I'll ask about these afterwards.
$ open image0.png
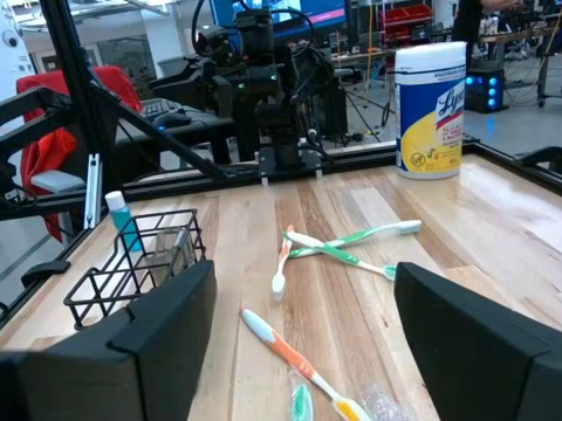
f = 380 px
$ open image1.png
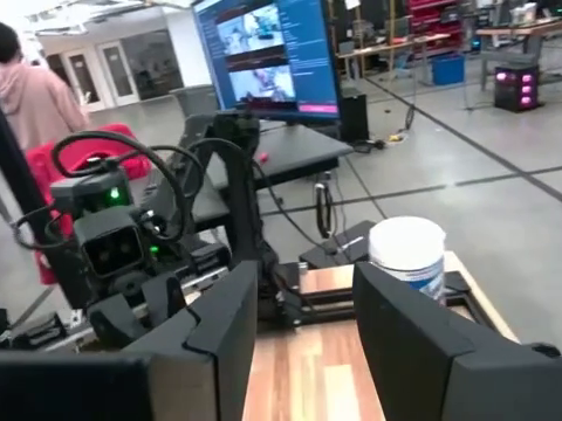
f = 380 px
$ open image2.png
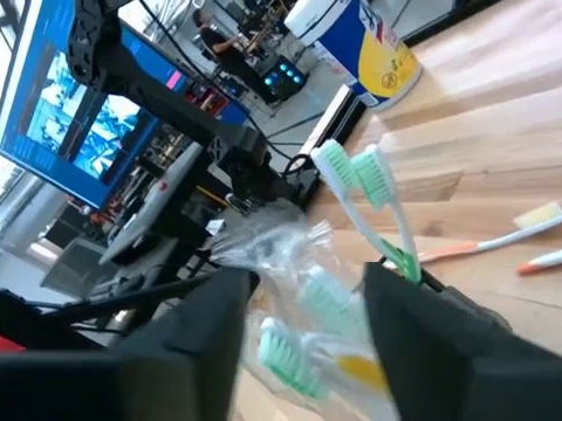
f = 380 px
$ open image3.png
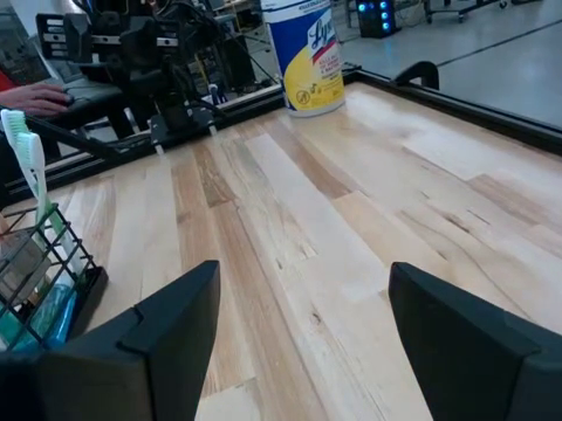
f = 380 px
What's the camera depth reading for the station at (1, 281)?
Close to 11.1 inches.
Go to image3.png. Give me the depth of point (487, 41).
145.4 inches or so.
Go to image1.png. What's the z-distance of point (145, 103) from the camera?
Maybe 215.6 inches.
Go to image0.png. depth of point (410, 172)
Roughly 26.4 inches.
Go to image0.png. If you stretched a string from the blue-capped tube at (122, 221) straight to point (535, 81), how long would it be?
Around 238.4 inches.
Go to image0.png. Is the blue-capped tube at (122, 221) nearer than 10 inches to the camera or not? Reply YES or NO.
NO
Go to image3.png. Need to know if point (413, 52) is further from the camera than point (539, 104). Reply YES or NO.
YES
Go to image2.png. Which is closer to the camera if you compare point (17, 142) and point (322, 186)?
Point (322, 186) is nearer the lens.
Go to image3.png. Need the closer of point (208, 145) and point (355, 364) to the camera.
Point (355, 364) is nearer the lens.
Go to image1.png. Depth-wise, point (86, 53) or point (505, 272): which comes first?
Point (505, 272) is the nearer one.
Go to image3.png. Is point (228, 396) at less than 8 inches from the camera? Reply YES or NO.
NO
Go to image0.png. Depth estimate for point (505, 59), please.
Point (505, 59) sits about 204.8 inches away.
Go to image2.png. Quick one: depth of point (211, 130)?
That's 23.1 inches.
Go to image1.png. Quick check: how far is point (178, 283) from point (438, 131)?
~182.5 inches
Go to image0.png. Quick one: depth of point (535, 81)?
200.5 inches.
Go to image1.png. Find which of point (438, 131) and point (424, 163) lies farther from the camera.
point (438, 131)
